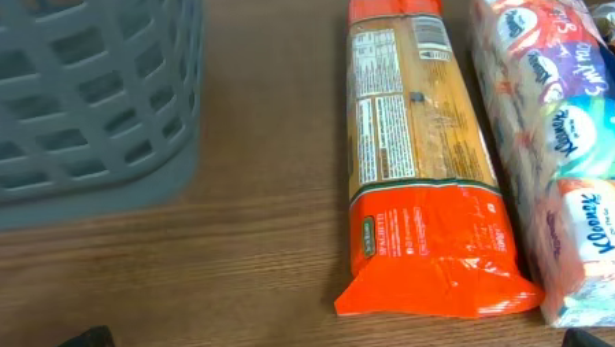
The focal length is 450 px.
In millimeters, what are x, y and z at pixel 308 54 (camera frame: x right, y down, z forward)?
(2, -106, 402)

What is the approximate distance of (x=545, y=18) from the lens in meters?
0.280

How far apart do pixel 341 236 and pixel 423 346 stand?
0.257ft

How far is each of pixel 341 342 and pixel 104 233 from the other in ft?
0.546

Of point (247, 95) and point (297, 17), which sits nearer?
point (247, 95)

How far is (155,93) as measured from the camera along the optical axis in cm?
24.2

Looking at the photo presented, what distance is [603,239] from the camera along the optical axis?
173 mm

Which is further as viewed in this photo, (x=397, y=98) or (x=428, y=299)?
(x=397, y=98)

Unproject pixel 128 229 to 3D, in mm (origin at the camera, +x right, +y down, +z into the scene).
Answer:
(-112, 36, 287)

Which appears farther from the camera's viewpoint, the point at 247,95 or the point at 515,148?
the point at 247,95

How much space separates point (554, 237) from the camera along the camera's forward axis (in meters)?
0.197

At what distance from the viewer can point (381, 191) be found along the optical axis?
240 mm

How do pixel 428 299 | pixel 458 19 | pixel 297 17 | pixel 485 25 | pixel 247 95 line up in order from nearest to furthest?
pixel 428 299
pixel 485 25
pixel 247 95
pixel 458 19
pixel 297 17

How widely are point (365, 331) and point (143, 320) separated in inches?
4.69

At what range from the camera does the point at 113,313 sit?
0.247 m

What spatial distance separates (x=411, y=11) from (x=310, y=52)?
0.310 ft

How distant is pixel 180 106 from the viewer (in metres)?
0.266

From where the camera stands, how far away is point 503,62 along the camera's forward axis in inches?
11.18

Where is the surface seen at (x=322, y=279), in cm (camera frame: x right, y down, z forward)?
(0.9, 5.8, 24.5)

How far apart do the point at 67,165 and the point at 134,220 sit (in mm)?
58

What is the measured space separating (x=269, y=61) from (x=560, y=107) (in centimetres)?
25.1

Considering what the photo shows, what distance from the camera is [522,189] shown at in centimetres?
24.4

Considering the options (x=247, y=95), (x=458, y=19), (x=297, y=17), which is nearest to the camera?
(x=247, y=95)
